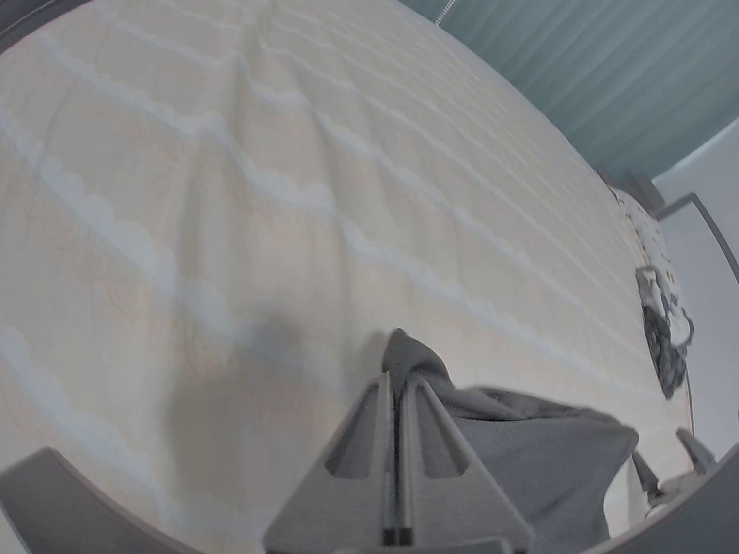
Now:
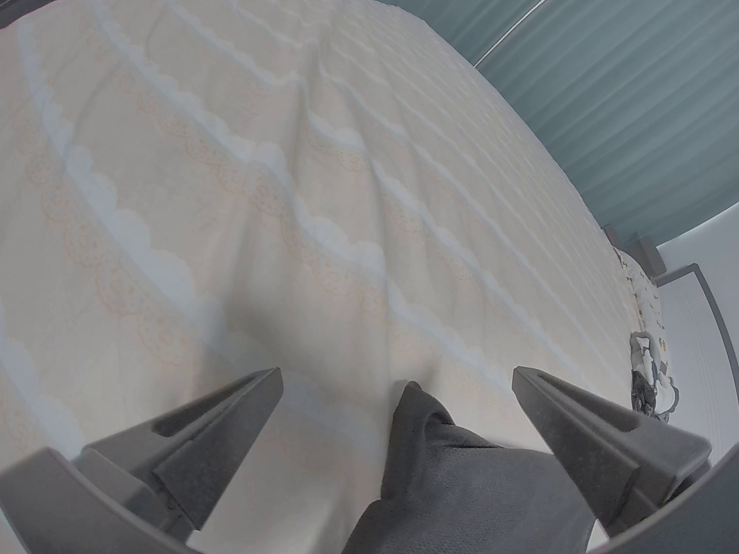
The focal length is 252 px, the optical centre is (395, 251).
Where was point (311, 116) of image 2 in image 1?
[253, 86]
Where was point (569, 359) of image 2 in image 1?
[567, 291]
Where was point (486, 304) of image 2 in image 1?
[461, 237]
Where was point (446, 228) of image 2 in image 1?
[406, 168]
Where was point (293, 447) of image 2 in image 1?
[255, 385]
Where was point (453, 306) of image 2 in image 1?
[421, 240]
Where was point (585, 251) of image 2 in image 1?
[575, 188]
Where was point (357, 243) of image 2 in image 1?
[306, 188]
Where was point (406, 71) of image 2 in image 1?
[355, 33]
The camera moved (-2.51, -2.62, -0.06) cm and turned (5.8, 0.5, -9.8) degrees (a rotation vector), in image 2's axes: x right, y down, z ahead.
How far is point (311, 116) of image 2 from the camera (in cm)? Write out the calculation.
In image 1: (253, 86)
Lens distortion: too large to triangulate
Estimated depth: about 16.3 cm
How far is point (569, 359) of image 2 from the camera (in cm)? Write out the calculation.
In image 1: (567, 291)
Lens distortion: too large to triangulate
Estimated depth: about 25.8 cm
